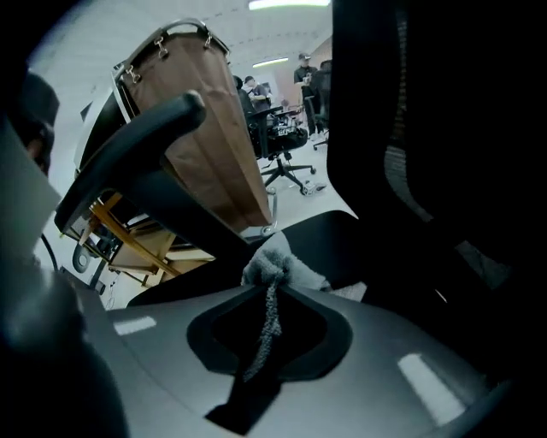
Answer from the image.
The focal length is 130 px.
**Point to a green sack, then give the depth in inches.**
I can't tell, because I don't see any green sack.

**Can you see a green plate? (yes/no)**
No

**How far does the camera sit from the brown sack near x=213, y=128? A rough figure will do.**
14 inches

